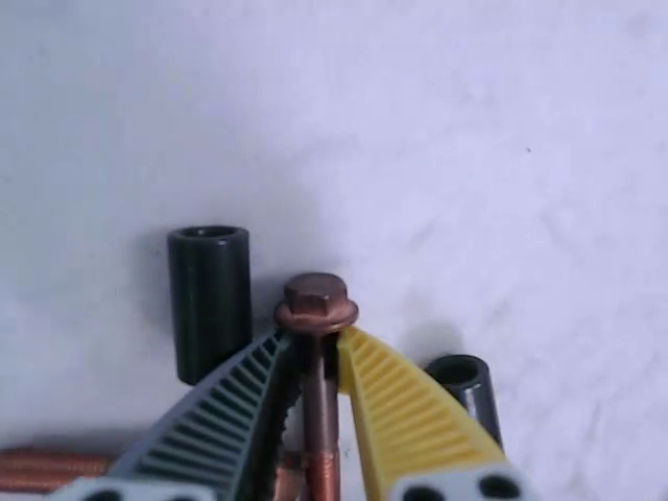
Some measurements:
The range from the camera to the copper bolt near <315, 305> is 0.112 m.
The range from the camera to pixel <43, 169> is 0.111 m.
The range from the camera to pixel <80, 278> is 0.117 m.
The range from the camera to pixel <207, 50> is 0.114 m.
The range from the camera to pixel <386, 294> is 0.134 m.
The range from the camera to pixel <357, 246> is 0.130 m.
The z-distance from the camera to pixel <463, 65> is 0.128 m.
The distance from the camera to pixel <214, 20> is 0.114 m.
